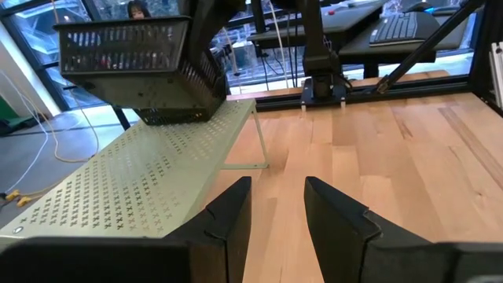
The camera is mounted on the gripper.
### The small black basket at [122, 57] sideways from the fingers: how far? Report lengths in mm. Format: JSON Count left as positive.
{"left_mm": 138}

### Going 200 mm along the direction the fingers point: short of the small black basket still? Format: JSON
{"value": false}

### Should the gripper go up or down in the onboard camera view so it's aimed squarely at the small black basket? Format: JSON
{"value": "up"}

